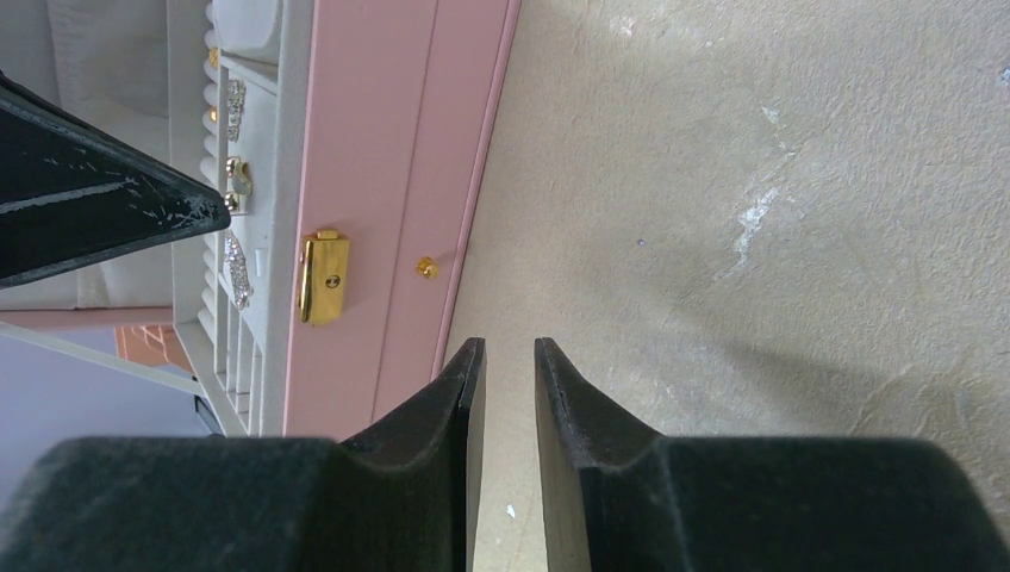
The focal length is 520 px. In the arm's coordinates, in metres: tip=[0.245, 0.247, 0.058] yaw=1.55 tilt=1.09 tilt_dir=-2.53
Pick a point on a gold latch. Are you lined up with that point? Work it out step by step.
Gold latch: pixel (324, 244)
Going straight down, the gripper lands at: (613, 328)
Gap right in the picture: about -0.071 m
Gap up in the picture: about 0.030 m
Picture right, in the arm's axes = (cos(yaw), sin(yaw)) = (cos(1.55), sin(1.55)) = (0.021, 1.000)
Picture up, in the arm's axes = (-sin(yaw), cos(yaw)) = (-1.000, 0.021)
Move = gap right * picture right + gap up * picture up = -0.071 * (0.021, 1.000) + 0.030 * (-1.000, 0.021) = (-0.031, -0.070) m
New position = tip + move = (0.245, 0.247) + (-0.031, -0.070) = (0.214, 0.177) m
Distance to move = sqrt((-0.031)^2 + (-0.070)^2) = 0.077 m
Lined up (within 0.02 m)? 0.077 >= 0.02, so no
